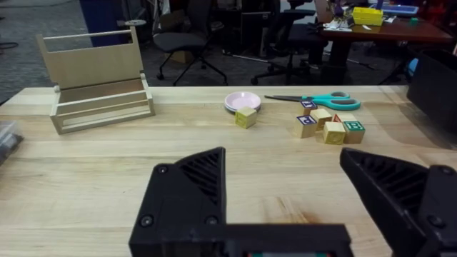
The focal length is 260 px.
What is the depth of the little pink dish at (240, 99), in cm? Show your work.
Actual size ≈ 7.8 cm
Opposite edges: (225, 101), (260, 99)
Size in pixels = √((260 − 225)² + (101 − 99)²) = 35 px
Depth = focal length × actual size ÷ size in pixels = 260 × 7.8 ÷ 35 = 57.9 cm
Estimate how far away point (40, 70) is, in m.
3.111
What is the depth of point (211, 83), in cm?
274.1
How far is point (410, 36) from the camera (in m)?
1.410
